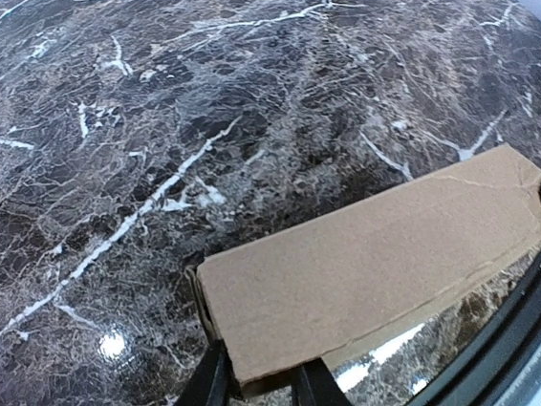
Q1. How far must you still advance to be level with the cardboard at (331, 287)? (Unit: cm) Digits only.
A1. 1.0

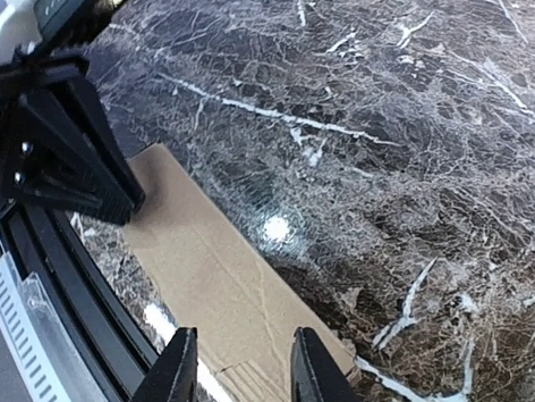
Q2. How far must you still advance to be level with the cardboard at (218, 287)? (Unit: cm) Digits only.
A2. 6.8

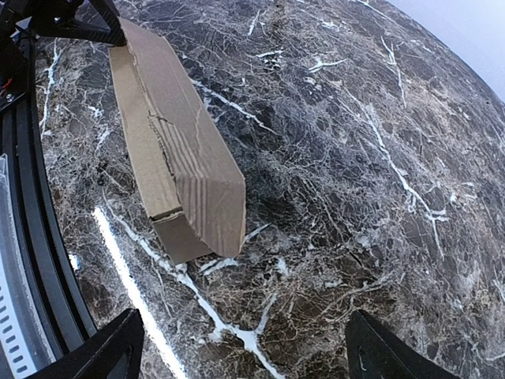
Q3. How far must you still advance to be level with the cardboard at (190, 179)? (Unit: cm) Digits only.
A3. 4.8

